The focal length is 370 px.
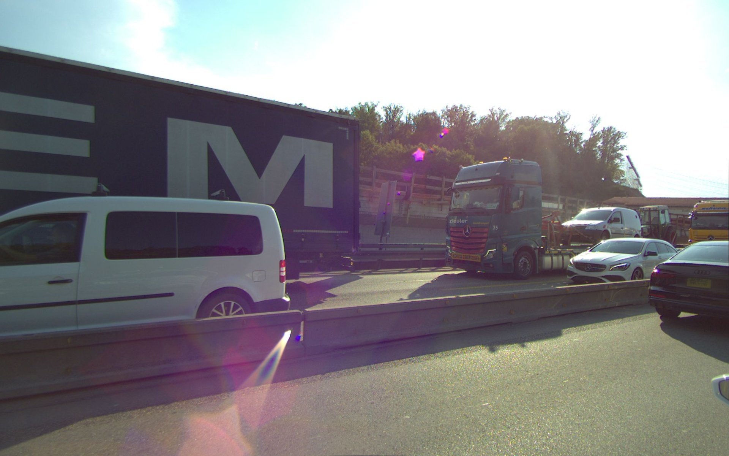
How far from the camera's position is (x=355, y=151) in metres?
9.07

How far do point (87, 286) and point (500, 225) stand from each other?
10564mm

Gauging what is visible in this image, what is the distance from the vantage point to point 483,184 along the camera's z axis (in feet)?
39.7

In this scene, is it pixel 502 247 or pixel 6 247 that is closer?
pixel 6 247

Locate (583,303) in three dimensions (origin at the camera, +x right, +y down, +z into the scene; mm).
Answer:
(4244, 1366, 7339)

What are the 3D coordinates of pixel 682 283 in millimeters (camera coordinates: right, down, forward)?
(4662, 753, 5538)

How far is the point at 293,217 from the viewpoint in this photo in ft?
17.7

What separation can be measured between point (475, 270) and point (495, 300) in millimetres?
7426

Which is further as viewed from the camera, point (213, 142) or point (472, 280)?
point (472, 280)

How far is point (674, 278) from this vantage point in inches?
224

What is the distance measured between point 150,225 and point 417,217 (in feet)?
56.7

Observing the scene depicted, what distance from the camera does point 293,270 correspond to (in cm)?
523

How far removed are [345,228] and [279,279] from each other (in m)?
4.08

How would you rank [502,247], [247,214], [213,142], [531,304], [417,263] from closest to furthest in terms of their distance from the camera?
[247,214]
[531,304]
[213,142]
[502,247]
[417,263]

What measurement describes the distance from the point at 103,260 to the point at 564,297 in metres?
7.38

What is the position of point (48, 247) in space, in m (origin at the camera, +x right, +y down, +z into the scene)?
(-3.53, 0.17, 4.14)

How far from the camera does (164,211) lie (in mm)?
4526

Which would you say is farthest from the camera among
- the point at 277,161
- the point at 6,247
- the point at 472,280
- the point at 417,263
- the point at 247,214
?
the point at 417,263

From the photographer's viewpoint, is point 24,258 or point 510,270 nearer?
point 24,258

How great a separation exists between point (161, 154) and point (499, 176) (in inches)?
368

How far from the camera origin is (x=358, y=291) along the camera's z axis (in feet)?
27.9

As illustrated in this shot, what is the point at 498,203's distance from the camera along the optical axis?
1172cm

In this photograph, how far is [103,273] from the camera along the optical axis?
13.4 feet
